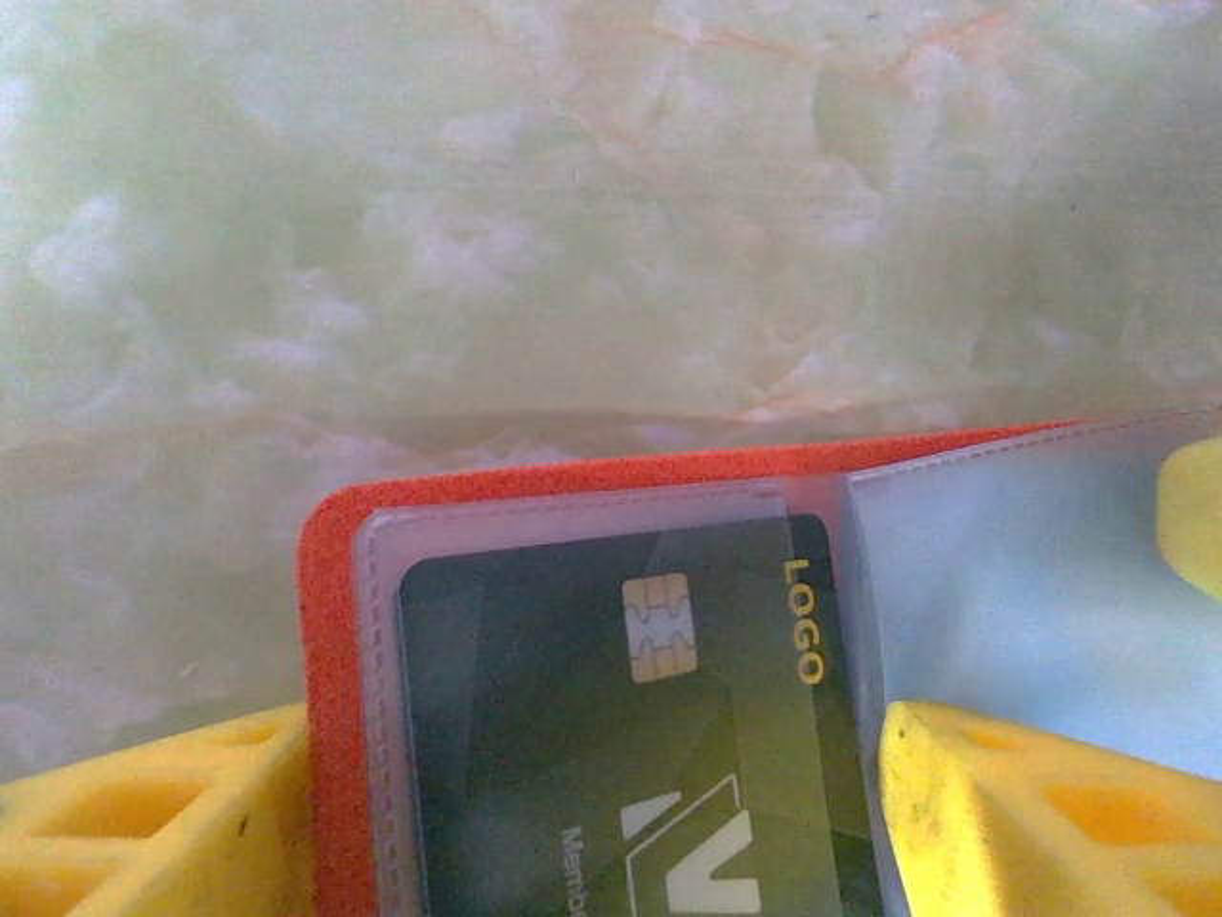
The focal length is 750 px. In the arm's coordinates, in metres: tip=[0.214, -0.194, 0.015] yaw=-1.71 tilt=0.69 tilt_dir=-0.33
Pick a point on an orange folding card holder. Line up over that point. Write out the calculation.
Orange folding card holder: pixel (346, 887)
Spot straight below the gripper: (619, 692)
Offset right in the picture ≈ -0.029 m
Offset up in the picture ≈ -0.016 m
Picture right, in the arm's axes = (cos(yaw), sin(yaw)) = (cos(-1.71), sin(-1.71)) = (-0.139, -0.990)
Picture up, in the arm's axes = (-sin(yaw), cos(yaw)) = (0.990, -0.139)
Move = offset right * picture right + offset up * picture up = -0.029 * (-0.139, -0.990) + (-0.016) * (0.990, -0.139) = (-0.012, 0.031) m
Target = tip + move = (0.214, -0.194) + (-0.012, 0.031) = (0.202, -0.163) m
Length of the move = sqrt((-0.012)^2 + 0.031^2) = 0.033 m
Already lined up (within 0.02 m)? 0.033 >= 0.02, so no
